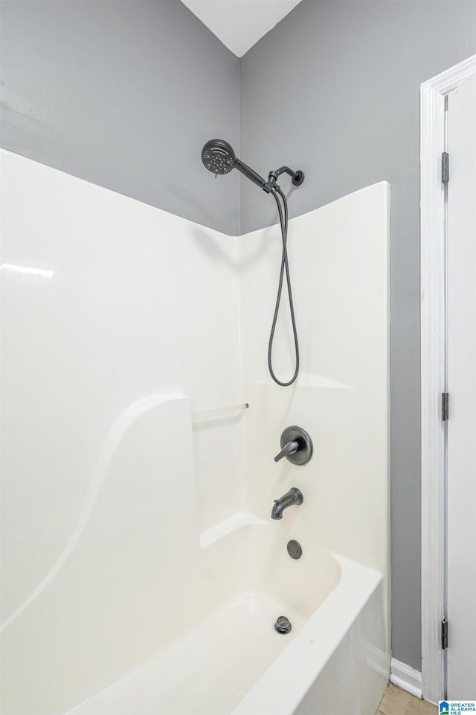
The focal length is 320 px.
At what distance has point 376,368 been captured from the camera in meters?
1.18

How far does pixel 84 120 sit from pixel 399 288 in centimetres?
125

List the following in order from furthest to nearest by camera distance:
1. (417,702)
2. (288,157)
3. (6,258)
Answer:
(288,157) → (417,702) → (6,258)

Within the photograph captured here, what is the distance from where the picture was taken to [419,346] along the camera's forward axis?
3.67 feet

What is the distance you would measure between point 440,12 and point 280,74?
0.71 meters

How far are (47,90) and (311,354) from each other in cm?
129

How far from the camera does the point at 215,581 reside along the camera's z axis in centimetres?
137

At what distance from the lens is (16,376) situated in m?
0.92

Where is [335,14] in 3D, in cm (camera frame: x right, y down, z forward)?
(41, -144, 136)

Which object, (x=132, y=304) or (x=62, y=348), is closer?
(x=62, y=348)

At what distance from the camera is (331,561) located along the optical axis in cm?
127

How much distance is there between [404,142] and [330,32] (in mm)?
688

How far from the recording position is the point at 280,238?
1.50 m

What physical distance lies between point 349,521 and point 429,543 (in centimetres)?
26

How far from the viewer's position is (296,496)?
1378mm

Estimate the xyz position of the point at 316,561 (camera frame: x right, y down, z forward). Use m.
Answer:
(0.32, 0.84, 1.33)

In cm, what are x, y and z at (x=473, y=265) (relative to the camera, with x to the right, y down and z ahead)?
(74, -29, 101)

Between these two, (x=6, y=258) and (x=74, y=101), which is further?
(x=74, y=101)

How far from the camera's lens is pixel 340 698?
88cm

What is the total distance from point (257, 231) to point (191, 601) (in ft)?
5.38

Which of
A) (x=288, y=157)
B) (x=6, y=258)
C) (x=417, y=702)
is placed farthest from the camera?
(x=288, y=157)

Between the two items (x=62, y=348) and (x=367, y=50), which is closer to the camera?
(x=62, y=348)

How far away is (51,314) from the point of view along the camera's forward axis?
0.99m
